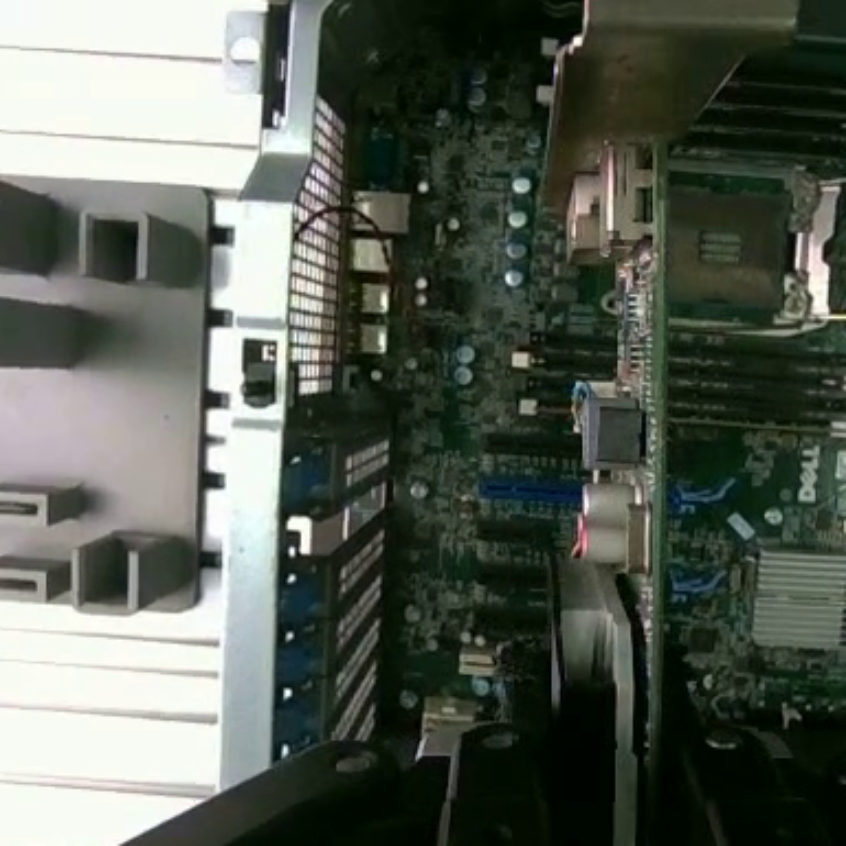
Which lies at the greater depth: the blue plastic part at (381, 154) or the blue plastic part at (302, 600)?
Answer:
The blue plastic part at (381, 154)
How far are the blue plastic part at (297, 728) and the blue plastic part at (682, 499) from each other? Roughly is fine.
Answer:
19cm
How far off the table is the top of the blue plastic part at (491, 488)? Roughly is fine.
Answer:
2cm
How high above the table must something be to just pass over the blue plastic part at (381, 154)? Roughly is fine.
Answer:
3cm
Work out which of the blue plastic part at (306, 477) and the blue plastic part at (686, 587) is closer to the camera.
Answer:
The blue plastic part at (306, 477)
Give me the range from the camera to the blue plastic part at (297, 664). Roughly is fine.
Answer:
29cm
